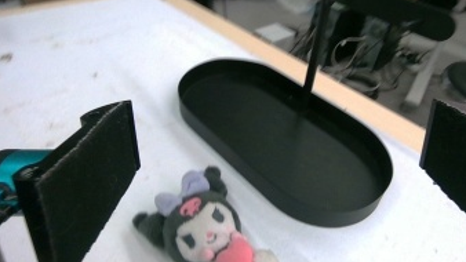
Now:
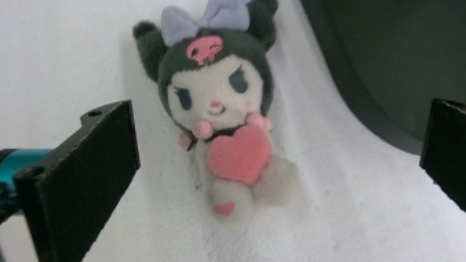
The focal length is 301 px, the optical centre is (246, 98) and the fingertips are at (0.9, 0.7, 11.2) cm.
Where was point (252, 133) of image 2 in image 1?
[238, 241]
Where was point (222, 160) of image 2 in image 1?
out of view
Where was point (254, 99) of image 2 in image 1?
[230, 224]
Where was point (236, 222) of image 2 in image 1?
out of view
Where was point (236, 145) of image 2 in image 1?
[232, 250]
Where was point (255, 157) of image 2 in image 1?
[246, 253]
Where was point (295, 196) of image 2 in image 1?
out of view
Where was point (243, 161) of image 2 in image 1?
[240, 257]
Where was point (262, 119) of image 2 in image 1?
[239, 234]
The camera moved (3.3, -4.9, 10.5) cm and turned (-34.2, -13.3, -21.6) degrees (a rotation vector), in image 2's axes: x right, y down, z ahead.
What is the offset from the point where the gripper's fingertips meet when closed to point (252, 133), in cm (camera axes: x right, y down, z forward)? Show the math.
In image 1: (238, 241)
Lens distortion: small
With the camera's turn undone = (238, 241) rotated by (34.2, 13.3, 21.6) degrees = (291, 56)
Parallax in y = 56 − 133 = -77 px
Pixels from centre = 56 − 98 = -42 px
Depth = (focal length × move down − pixels from centre × move ahead) / parallax = (301 × (-4.9) − (-42) × 10.5) / (-77) = (-1474.9 − (-441)) / (-77) = -1033.9 / (-77) = 13.4 cm
Right of the camera = (x − centre x) × depth / focal length = (252 − 246) × 13.4 / 301 = 0.3 cm
Down from the camera = (y − centre y) × depth / focal length = (133 − 98) × 13.4 / 301 = 1.6 cm
Offset = (right, down, depth) − fingertips = (0.3, 1.6, 13.4) − (0.9, 0.7, 11.2) = (-0.6, 0.9, 2.2) cm
Would closing now pinch that exact spot? no
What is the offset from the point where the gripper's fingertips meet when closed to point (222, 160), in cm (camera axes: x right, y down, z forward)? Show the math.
In image 1: out of view, so can't triangulate
Depth by eye ≈ 13.6 cm
Right of the camera = (x − centre x) × depth / focal length = (222 − 246) × 13.6 / 301 = -1.1 cm
Down from the camera = (y − centre y) × depth / focal length = (160 − 98) × 13.6 / 301 = 2.8 cm
Offset = (right, down, depth) − fingertips = (-1.1, 2.8, 13.6) − (0.9, 0.7, 11.2) = (-2.0, 2.1, 2.4) cm
Would closing now pinch that exact spot? no
